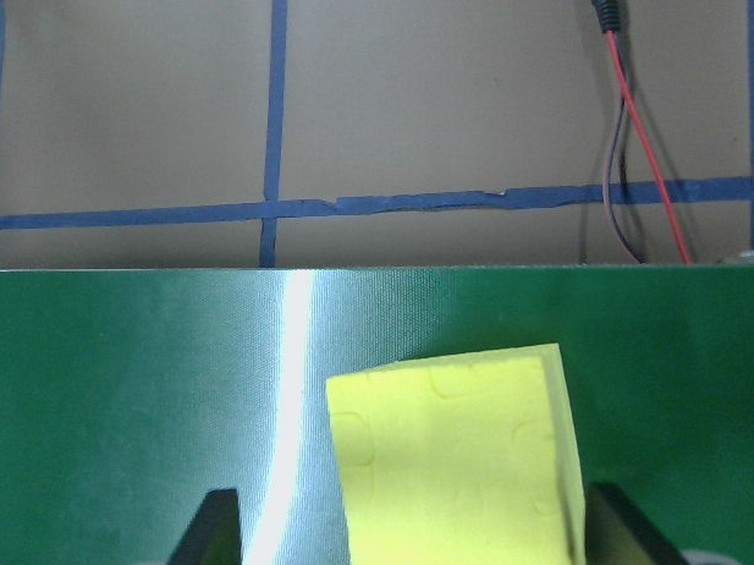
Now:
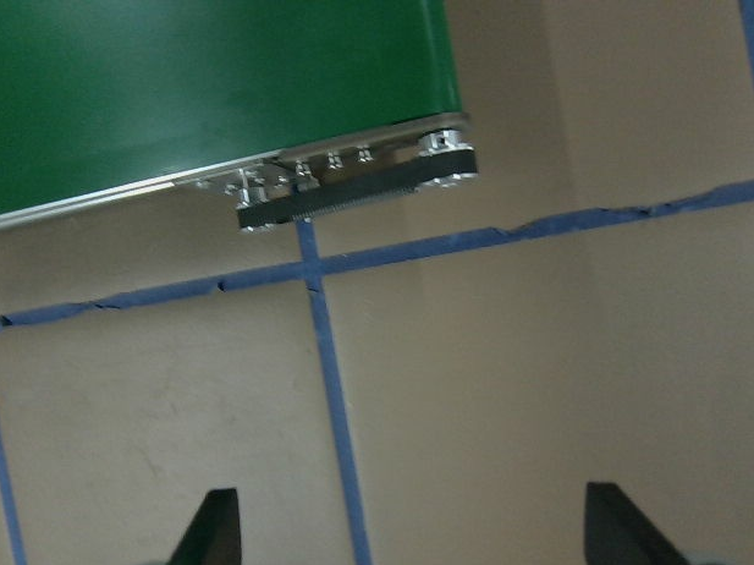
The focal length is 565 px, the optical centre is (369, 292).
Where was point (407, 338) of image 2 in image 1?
out of view
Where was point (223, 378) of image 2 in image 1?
out of view
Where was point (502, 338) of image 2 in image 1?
out of view
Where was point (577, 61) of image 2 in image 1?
out of view
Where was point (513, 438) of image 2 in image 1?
out of view
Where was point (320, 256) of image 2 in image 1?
out of view
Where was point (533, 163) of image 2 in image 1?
out of view
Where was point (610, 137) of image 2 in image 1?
out of view
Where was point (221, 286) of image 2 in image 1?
out of view
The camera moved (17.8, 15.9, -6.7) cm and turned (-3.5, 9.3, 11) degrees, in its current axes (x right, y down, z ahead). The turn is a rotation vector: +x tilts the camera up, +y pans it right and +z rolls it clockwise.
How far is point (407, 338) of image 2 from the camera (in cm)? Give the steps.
Same point in image 1: out of view, so can't triangulate
Estimated depth ≈ 31.8 cm
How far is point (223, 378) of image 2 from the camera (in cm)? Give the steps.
Same point in image 1: out of view, so can't triangulate
Estimated depth ≈ 34.2 cm
